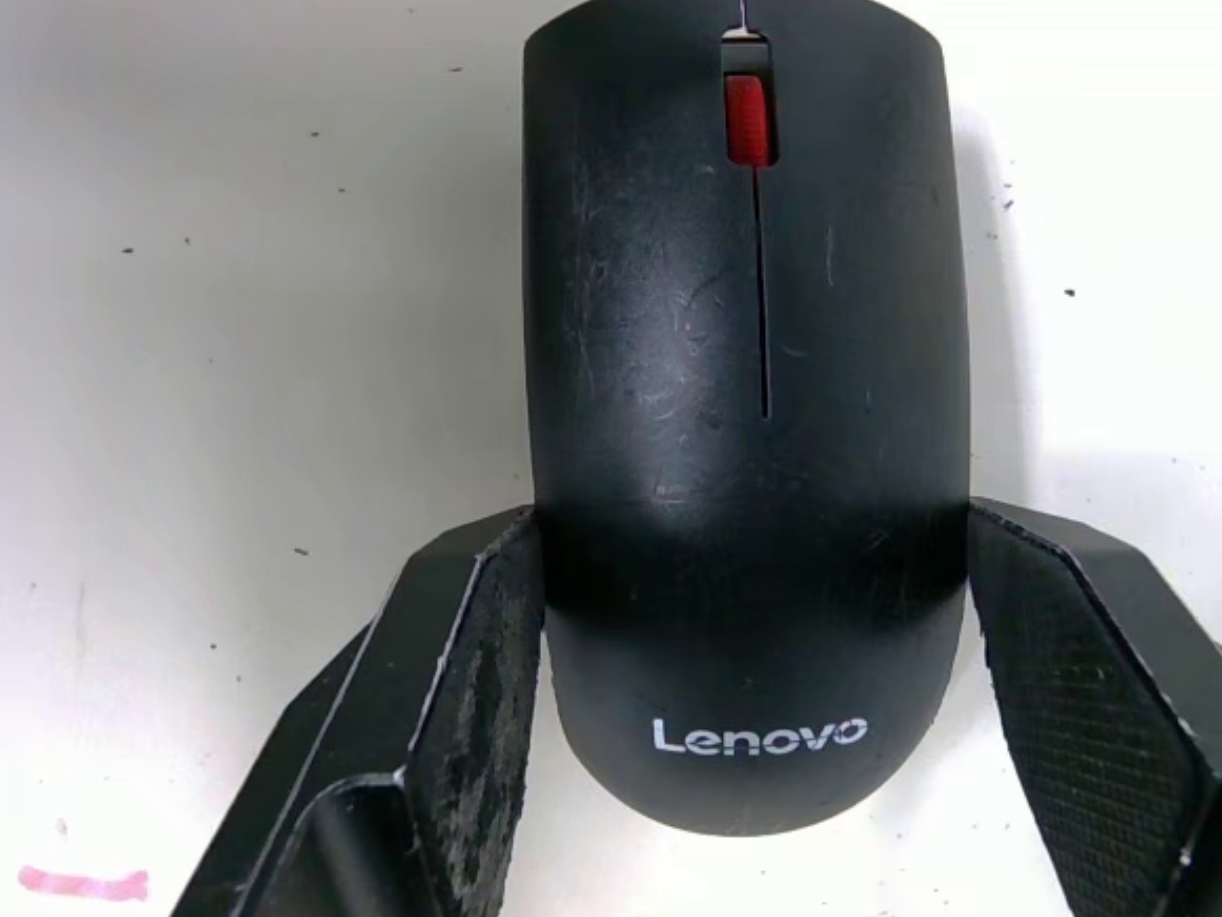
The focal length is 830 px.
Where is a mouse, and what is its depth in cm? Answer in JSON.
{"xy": [745, 308], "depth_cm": 9.5}
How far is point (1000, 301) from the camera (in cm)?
12.6
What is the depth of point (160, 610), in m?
0.13
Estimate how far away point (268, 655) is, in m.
0.13
